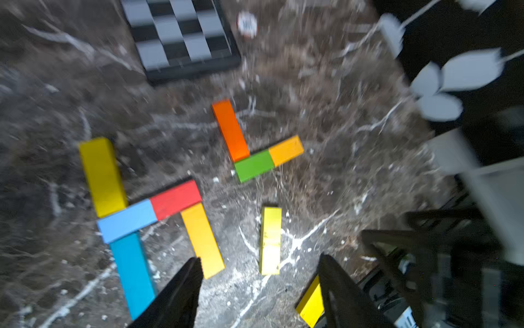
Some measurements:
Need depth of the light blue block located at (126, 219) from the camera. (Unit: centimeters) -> 23.0cm.
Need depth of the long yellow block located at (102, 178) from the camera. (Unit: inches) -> 9.1in.
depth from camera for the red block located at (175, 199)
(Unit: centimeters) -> 24.9cm.
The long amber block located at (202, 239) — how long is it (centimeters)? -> 9.2cm.
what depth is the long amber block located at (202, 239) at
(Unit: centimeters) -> 25.0cm.
